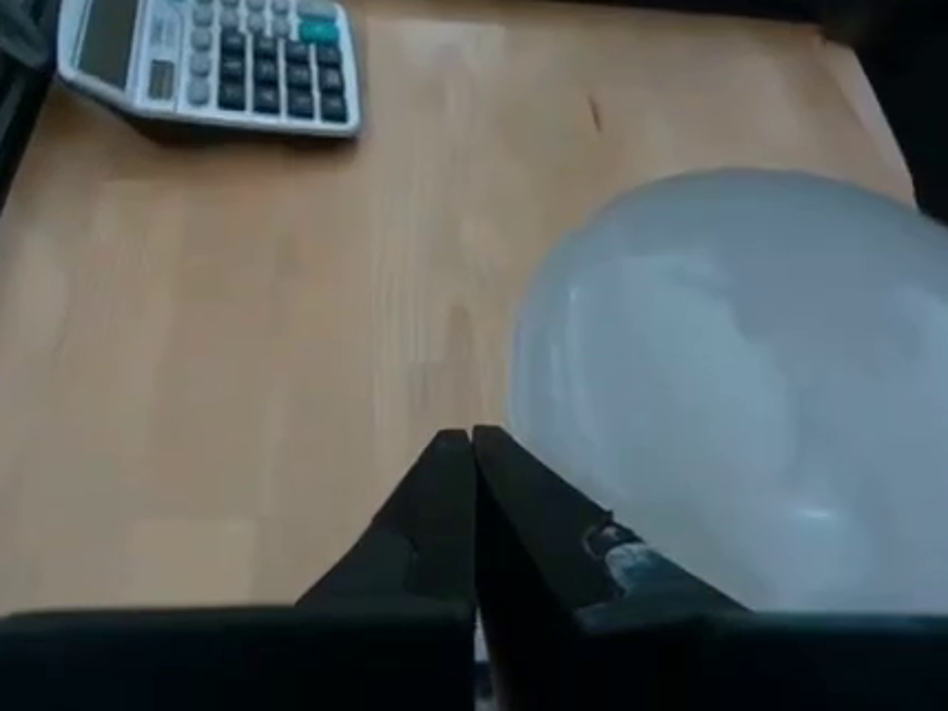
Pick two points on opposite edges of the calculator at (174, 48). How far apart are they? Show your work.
Physical span ≈ 14.4 cm
Endpoints: (59, 19), (360, 95)
Span in the image = sqrt((360 - 59)^2 + (95 - 19)^2) = 310 px
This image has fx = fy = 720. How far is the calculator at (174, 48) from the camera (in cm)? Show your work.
Distance from the camera = focal length * physical span / span in the image = 720 * 14.4 / 310 = 33.4 cm
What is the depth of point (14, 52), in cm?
34.6
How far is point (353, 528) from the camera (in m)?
0.258
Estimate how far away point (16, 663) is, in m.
0.036
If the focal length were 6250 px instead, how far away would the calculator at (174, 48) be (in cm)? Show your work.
Distance from the camera = focal length * physical span / span in the image = 6250 * 14.4 / 310 = 290.3 cm
